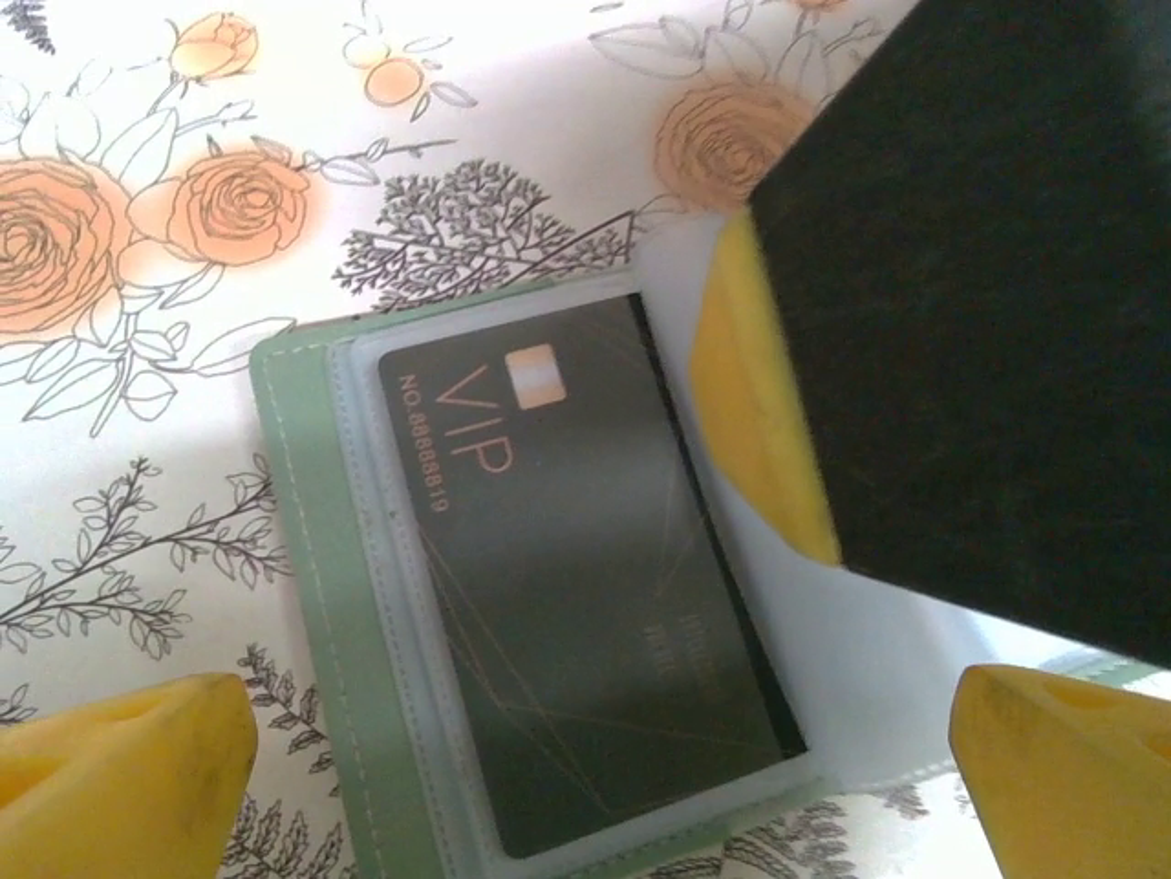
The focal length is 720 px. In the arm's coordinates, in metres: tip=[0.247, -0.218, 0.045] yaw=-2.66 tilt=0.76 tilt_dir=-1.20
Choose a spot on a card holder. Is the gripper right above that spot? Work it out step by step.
Card holder: at (302, 552)
Where the gripper would land: (589, 694)
Error right in the image ≈ -0.048 m
Error up in the image ≈ 0.023 m
Image right, in the arm's axes = (cos(yaw), sin(yaw)) = (cos(-2.66), sin(-2.66)) = (-0.886, -0.463)
Image up, in the arm's axes = (-sin(yaw), cos(yaw)) = (0.463, -0.886)
Move = error right * image right + error up * image up = -0.048 * (-0.886, -0.463) + 0.023 * (0.463, -0.886) = (0.053, 0.002) m
Target = tip + move = (0.247, -0.218) + (0.053, 0.002) = (0.300, -0.216) m
Distance to move = sqrt(0.053^2 + 0.002^2) = 0.053 m
Lined up (within 0.02 m)? 0.053 >= 0.02, so no
